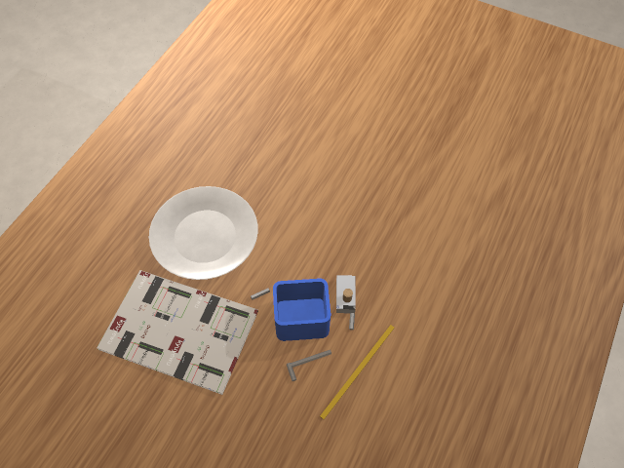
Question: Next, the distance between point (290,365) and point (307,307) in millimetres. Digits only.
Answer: 116

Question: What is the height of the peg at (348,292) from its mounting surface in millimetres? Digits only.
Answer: 25

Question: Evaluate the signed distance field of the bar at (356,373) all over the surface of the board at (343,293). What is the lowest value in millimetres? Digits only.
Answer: 65

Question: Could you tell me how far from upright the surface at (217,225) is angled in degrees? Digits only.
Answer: 90

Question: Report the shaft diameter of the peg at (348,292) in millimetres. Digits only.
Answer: 17

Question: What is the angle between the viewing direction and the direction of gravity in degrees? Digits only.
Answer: 31

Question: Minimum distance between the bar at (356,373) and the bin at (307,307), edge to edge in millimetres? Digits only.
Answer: 78

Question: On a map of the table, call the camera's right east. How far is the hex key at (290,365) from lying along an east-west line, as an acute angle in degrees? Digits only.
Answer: 20

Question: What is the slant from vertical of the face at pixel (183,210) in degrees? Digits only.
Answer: 67

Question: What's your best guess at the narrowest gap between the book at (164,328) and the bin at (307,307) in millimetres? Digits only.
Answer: 30

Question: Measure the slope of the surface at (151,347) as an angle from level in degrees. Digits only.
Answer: 0

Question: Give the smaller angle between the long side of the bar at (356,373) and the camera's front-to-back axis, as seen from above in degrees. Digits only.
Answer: 37

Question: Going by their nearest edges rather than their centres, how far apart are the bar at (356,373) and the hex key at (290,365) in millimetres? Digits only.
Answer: 50

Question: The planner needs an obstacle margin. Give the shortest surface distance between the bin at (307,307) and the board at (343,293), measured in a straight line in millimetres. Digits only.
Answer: 16

